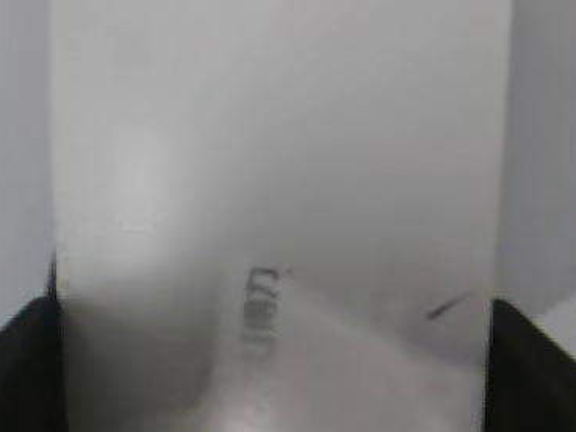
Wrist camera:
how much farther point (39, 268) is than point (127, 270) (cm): 3.6
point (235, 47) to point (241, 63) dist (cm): 0.2
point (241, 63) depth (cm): 9.6
